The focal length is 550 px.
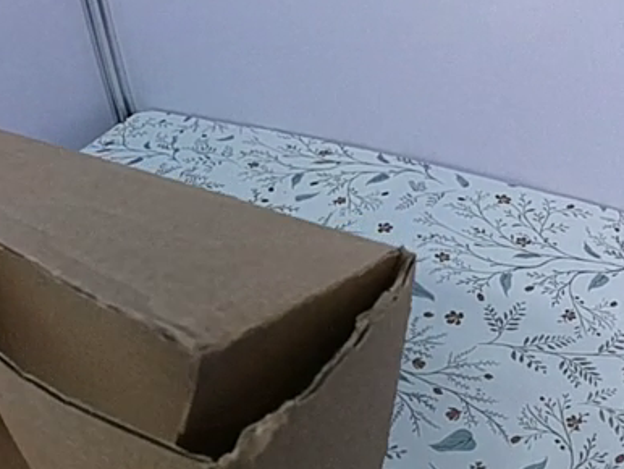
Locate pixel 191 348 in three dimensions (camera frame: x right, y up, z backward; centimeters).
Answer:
(-1.7, -1.6, -7.6)

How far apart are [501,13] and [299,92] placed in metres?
0.294

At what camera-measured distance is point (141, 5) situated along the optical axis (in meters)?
0.761

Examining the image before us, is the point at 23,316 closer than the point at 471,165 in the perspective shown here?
Yes

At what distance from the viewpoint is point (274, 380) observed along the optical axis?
91 mm

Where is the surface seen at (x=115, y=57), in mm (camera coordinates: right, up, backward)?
(-324, 296, -845)

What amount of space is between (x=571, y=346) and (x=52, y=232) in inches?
17.31

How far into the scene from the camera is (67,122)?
82.4 centimetres

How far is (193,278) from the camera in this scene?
3.69 inches

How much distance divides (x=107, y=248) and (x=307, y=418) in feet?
0.166

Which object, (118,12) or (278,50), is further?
(118,12)

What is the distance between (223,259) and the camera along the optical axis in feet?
0.333

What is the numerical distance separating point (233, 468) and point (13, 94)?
81.7 centimetres

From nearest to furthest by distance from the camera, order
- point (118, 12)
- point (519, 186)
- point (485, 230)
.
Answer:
point (485, 230)
point (519, 186)
point (118, 12)

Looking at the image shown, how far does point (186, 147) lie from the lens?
0.762 m

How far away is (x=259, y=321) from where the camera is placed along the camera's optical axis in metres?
0.084

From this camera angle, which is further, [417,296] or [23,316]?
[417,296]

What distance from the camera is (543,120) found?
56.5cm

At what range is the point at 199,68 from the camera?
780 mm

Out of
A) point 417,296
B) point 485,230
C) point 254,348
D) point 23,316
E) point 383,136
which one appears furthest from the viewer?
point 383,136

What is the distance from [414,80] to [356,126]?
0.111 meters

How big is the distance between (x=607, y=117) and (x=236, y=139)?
1.588 ft

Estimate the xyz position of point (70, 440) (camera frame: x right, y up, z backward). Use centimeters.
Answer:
(-4.2, -3.6, -8.5)
